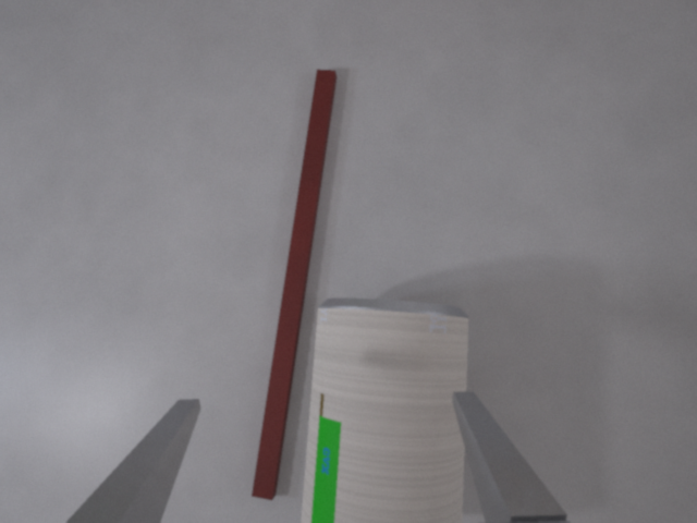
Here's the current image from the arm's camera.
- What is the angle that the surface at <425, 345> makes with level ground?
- 25 degrees
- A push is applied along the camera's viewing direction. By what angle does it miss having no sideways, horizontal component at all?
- 11 degrees
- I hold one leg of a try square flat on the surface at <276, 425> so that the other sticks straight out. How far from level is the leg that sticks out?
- 89 degrees
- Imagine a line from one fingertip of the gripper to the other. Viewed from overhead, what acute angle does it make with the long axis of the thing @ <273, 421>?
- 81 degrees
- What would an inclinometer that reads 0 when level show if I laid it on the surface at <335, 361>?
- 37 degrees
